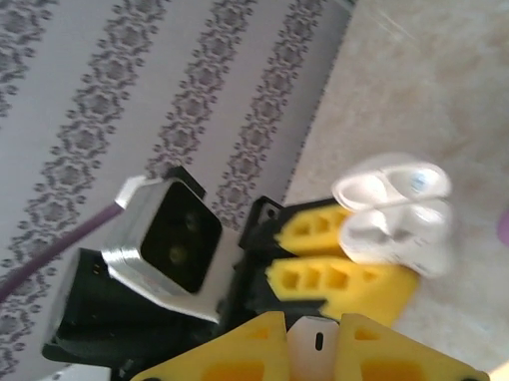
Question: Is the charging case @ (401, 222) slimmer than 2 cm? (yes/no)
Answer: No.

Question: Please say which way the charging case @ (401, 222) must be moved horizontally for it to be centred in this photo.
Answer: Left.

